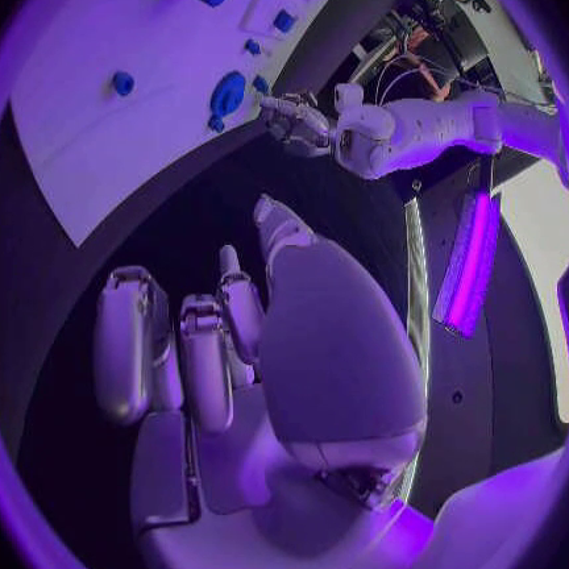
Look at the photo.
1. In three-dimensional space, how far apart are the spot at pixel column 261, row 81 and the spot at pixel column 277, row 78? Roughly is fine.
Approx. 9cm.
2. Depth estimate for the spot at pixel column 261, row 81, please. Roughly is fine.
Approx. 21cm.
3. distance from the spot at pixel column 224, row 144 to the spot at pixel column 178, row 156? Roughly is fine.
Approx. 15cm.
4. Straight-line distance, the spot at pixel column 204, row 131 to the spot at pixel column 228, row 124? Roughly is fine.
Approx. 7cm.
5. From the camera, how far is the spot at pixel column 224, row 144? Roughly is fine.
Approx. 32cm.
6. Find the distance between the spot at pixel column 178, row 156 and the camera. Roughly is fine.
Approx. 21cm.
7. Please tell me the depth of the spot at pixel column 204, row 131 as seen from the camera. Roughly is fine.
Approx. 22cm.
